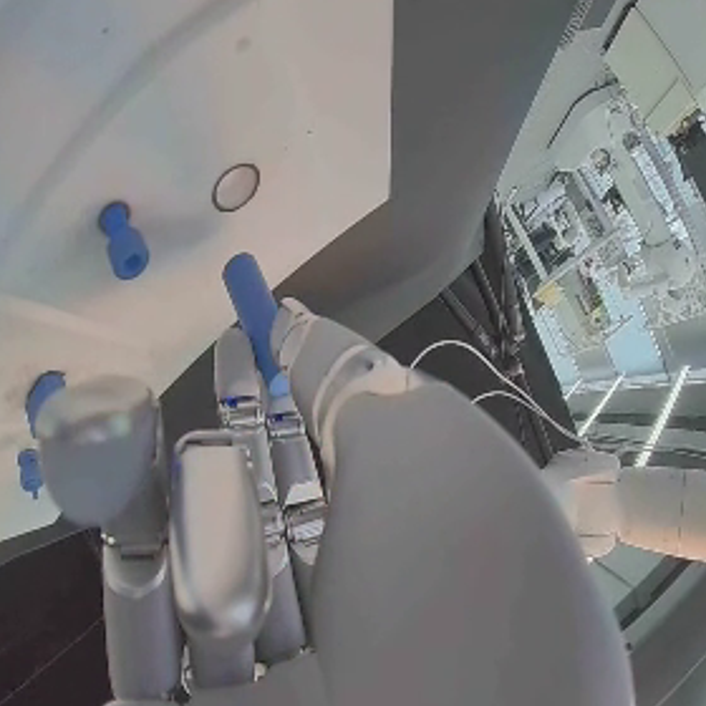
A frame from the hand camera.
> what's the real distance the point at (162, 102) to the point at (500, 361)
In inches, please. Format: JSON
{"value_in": 26.3}
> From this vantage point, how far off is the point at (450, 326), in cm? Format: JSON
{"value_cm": 66.7}
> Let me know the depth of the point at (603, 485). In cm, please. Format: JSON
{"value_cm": 34.8}
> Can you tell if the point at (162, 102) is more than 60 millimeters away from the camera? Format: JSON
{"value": true}
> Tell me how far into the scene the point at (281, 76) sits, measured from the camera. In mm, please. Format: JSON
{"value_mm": 111}
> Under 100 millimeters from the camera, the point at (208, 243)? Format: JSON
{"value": false}
